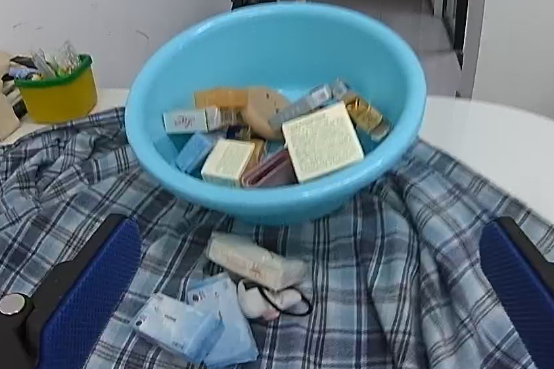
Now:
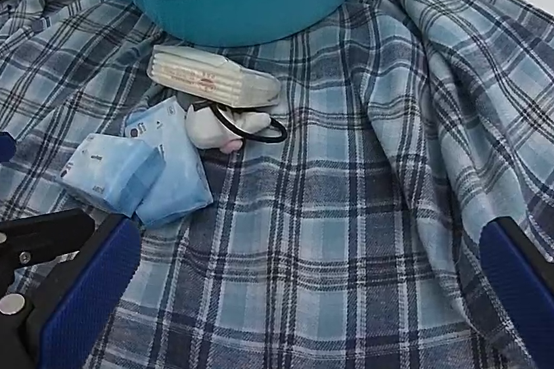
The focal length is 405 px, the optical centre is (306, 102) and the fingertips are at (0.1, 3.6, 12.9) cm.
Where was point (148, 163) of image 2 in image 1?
[215, 329]
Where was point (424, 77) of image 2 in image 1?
[416, 267]
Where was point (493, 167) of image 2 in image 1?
[458, 338]
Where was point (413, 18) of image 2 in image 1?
[411, 213]
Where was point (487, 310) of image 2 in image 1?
out of view
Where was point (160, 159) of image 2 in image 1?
[221, 324]
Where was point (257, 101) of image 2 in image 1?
[291, 282]
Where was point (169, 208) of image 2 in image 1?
[228, 359]
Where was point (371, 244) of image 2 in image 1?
out of view
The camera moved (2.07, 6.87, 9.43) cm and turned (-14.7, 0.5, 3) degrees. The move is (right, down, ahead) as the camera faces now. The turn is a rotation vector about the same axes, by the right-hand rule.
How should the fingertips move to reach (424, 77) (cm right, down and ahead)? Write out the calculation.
Same point in image 1: (416, 267)
Lens distortion: too large to triangulate
Estimated depth ≈ 26.0 cm
Right of the camera ≈ 7.8 cm
Down from the camera ≈ -1.7 cm
From the fingertips = (right, down, depth) − fingertips = (7.8, -1.7, 26.0) − (0.1, 3.6, 12.9) = (7.7, -5.3, 13.1) cm
Would closing now pinch that exact spot? no
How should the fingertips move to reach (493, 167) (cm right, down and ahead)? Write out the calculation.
Same point in image 1: (458, 338)
Lens distortion: too large to triangulate
Estimated depth ≈ 19.9 cm
Right of the camera ≈ 10.0 cm
Down from the camera ≈ 3.5 cm
From the fingertips = (right, down, depth) − fingertips = (10.0, 3.5, 19.9) − (0.1, 3.6, 12.9) = (9.9, -0.1, 7.0) cm
Would closing now pinch that exact spot? no
